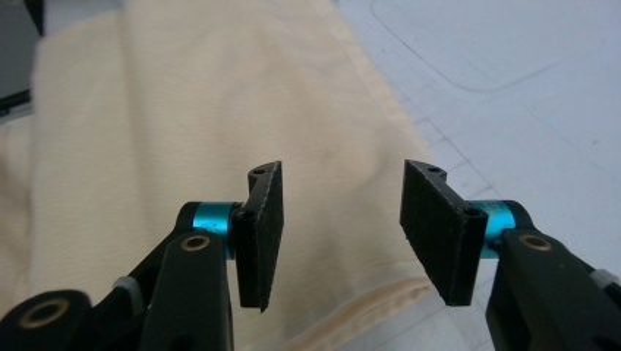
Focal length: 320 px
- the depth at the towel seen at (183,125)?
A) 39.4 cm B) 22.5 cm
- B) 22.5 cm
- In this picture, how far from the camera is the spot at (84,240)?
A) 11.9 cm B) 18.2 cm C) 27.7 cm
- B) 18.2 cm
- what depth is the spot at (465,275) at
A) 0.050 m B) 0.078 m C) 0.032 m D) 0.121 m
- B) 0.078 m
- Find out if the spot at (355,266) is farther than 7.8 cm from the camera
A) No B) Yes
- B) Yes
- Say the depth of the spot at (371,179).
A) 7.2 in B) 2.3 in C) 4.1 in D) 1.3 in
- A) 7.2 in
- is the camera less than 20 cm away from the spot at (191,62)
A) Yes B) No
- B) No
